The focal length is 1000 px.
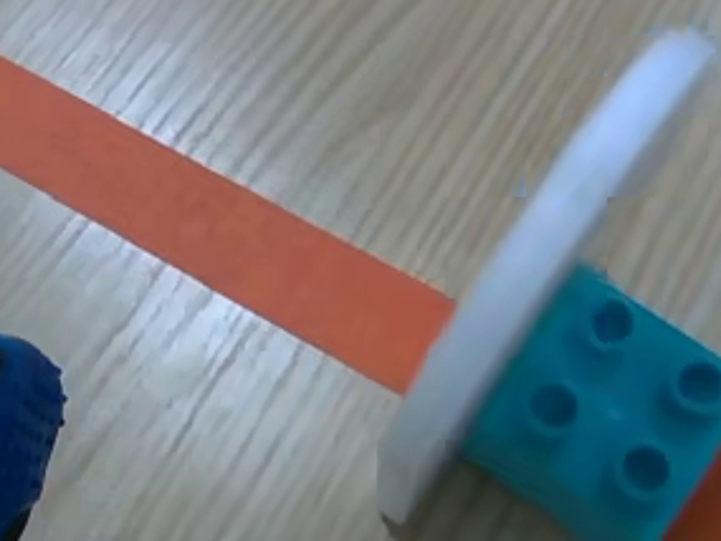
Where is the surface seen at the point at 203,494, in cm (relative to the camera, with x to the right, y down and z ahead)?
(-2.7, 3.8, 16.7)

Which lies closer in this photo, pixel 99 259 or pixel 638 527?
pixel 638 527

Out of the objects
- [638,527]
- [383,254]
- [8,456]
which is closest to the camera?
[8,456]

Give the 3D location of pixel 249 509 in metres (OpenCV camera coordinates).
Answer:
(-0.019, 0.040, 0.166)

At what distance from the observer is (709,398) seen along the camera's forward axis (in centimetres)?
14.7

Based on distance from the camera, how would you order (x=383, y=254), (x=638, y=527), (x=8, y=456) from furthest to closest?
(x=383, y=254) > (x=638, y=527) > (x=8, y=456)

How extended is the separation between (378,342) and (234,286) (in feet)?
0.094

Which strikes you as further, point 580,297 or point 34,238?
point 34,238

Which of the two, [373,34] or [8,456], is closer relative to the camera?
[8,456]

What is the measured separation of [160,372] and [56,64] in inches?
2.78

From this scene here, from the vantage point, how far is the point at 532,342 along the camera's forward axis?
0.149 meters

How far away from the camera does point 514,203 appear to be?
0.186m

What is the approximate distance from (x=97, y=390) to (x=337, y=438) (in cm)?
4.4

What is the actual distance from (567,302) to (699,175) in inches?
2.06

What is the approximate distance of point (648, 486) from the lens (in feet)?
0.467

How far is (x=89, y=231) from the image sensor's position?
188mm

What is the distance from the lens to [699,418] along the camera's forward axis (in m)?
0.145

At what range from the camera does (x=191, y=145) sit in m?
0.195

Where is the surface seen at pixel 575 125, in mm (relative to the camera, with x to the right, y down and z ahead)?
(41, -28, 192)

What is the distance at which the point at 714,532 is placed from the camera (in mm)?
160

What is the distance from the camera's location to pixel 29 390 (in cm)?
10.3
